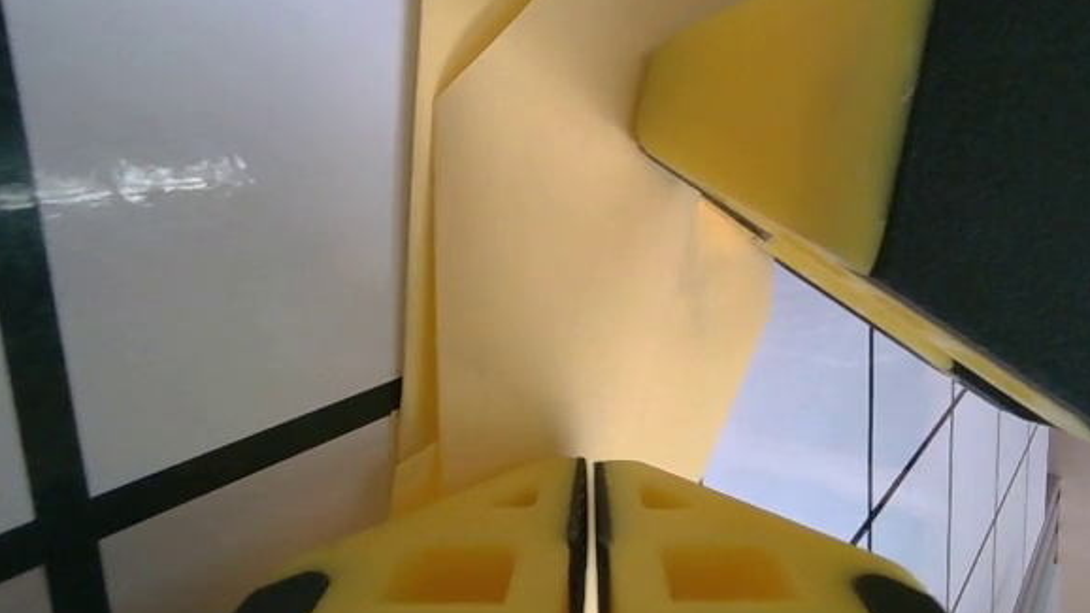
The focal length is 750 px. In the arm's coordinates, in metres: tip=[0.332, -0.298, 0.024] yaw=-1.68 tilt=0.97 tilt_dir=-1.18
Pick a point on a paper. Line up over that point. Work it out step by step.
Paper: at (547, 257)
Going straight down, the gripper lands at: (511, 467)
Offset right in the image ≈ 0.007 m
Offset up in the image ≈ 0.028 m
Image right, in the arm's axes = (cos(yaw), sin(yaw)) = (cos(-1.68), sin(-1.68)) = (-0.109, -0.994)
Image up, in the arm's axes = (-sin(yaw), cos(yaw)) = (0.994, -0.109)
Move = offset right × image right + offset up × image up = 0.007 × (-0.109, -0.994) + 0.028 × (0.994, -0.109) = (0.027, -0.010) m
New position = tip + move = (0.332, -0.298) + (0.027, -0.010) = (0.359, -0.308) m
Length of the move = √(0.027² + (-0.010)²) = 0.029 m
Lined up before the move (within 0.02 m)? 0.029 ≥ 0.02, so no
